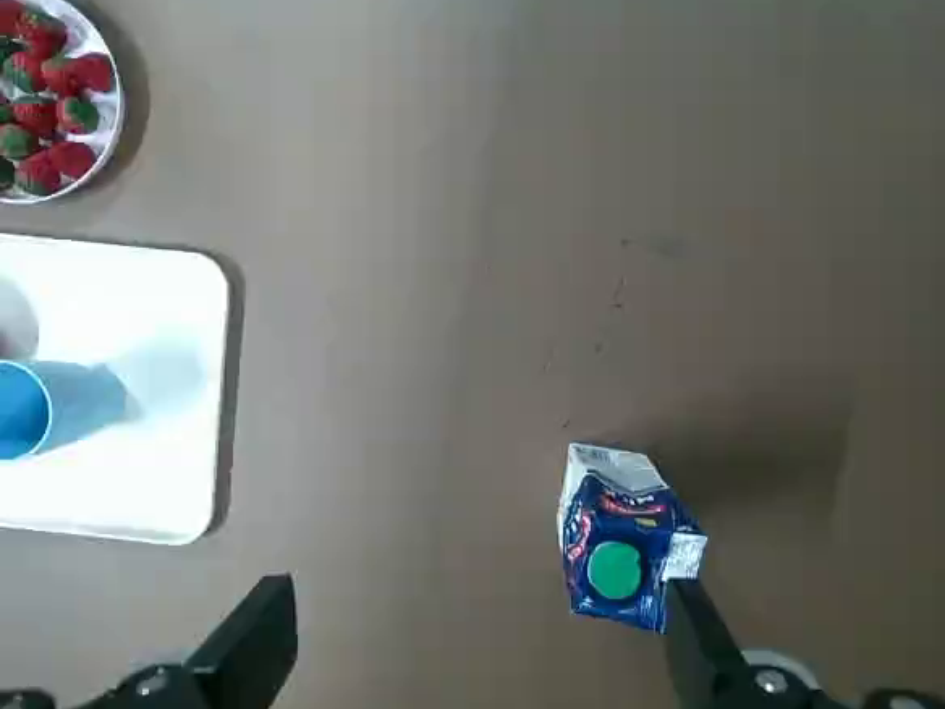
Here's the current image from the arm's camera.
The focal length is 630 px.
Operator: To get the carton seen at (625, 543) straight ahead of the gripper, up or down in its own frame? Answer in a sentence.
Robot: Go down.
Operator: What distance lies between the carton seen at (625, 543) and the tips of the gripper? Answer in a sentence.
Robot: The gap is 24.3 centimetres.
